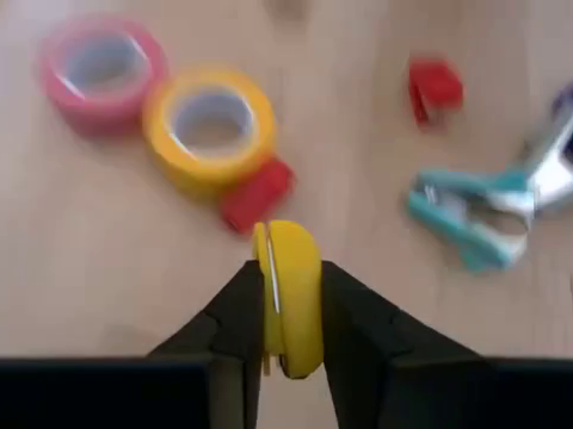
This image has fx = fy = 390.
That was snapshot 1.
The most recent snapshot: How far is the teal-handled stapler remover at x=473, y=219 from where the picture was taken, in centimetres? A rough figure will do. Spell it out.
nineteen centimetres
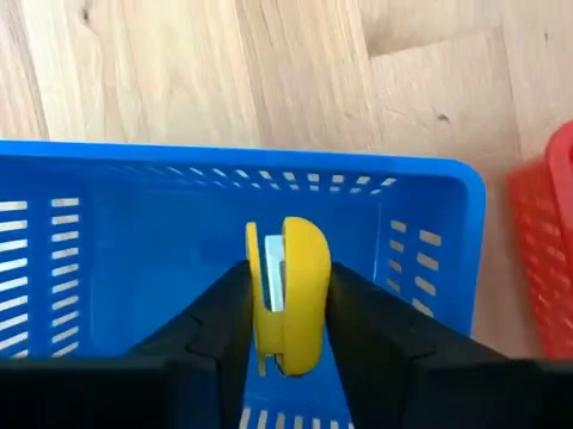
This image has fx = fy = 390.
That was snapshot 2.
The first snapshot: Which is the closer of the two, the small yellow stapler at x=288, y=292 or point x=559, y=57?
the small yellow stapler at x=288, y=292
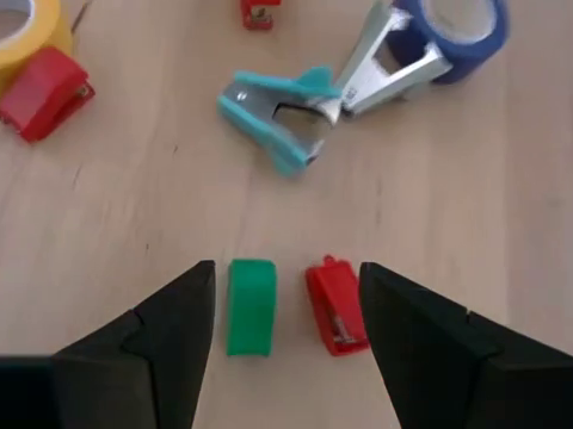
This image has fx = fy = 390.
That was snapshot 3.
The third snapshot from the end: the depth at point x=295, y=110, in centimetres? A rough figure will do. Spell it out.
twenty-two centimetres
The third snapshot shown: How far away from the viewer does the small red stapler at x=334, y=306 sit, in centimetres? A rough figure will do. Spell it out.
fifteen centimetres
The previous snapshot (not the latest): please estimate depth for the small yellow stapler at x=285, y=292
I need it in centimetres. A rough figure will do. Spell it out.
ten centimetres
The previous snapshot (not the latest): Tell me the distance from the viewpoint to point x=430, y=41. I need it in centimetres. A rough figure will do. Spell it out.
fifteen centimetres
